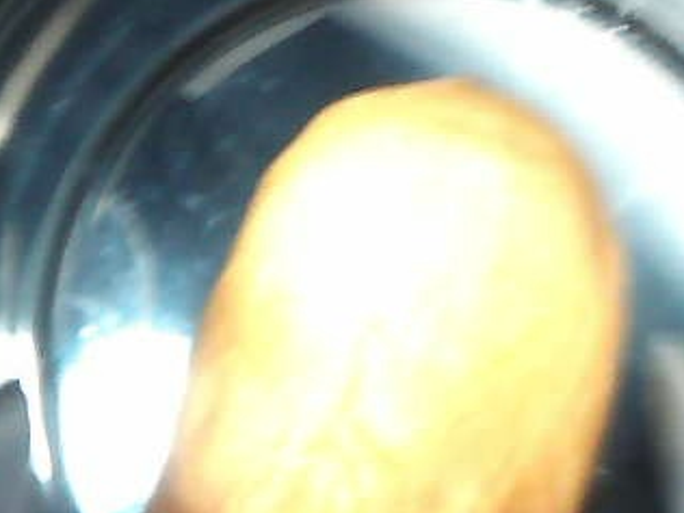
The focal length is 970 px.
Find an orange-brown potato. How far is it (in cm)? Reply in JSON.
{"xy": [401, 388], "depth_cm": 9.7}
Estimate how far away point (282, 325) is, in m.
0.102
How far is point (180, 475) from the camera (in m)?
0.105
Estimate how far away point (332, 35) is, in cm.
17.6
